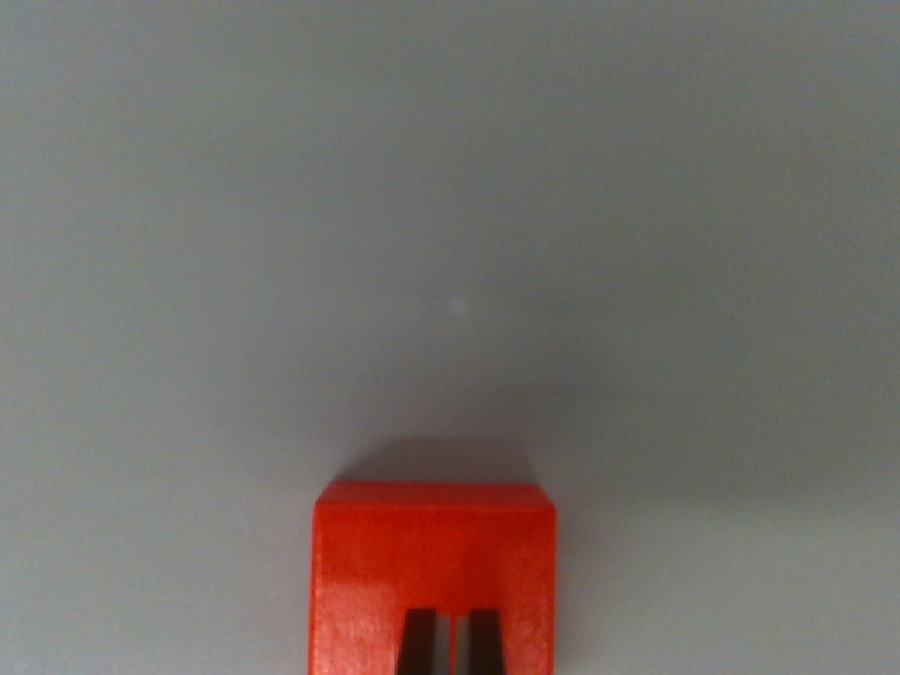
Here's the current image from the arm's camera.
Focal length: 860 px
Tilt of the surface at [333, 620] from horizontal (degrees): 4
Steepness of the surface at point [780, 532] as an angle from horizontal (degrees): 0
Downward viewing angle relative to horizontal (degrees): 88
